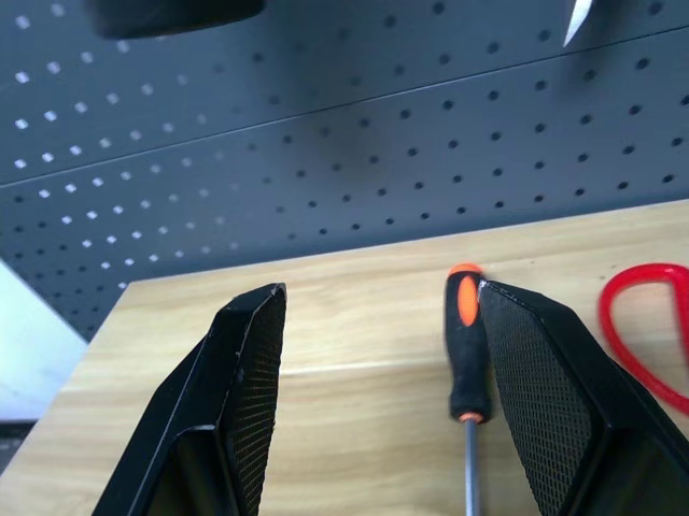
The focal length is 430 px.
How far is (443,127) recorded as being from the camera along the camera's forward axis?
275 millimetres

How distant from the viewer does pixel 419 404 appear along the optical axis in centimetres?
21.7

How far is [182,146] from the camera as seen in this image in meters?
0.304

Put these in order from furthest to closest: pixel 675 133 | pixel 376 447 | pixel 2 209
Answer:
pixel 2 209 → pixel 675 133 → pixel 376 447

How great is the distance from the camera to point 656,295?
23.0cm

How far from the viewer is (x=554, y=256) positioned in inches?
10.49

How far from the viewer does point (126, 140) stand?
12.23 inches

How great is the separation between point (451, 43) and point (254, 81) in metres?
0.122

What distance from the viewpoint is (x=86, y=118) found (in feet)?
0.996

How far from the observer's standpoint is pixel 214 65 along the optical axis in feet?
0.858

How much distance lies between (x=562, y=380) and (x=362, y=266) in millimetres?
242

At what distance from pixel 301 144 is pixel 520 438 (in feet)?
0.824

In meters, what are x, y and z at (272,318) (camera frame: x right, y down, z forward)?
(-0.015, 0.013, 0.092)

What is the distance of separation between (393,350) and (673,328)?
0.474ft

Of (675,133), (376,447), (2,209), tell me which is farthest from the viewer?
(2,209)

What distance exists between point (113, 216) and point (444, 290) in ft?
0.922

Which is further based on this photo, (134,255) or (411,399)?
(134,255)

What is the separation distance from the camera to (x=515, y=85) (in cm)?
25.1

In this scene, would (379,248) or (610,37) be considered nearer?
(610,37)

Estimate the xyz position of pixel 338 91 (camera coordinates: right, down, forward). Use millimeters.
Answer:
(-3, -107, 266)

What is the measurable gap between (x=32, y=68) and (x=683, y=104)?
41.6 centimetres

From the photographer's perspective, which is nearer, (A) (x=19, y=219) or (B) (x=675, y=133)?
(B) (x=675, y=133)

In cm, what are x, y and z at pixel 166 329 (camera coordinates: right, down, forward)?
(-13.1, 5.1, 31.1)
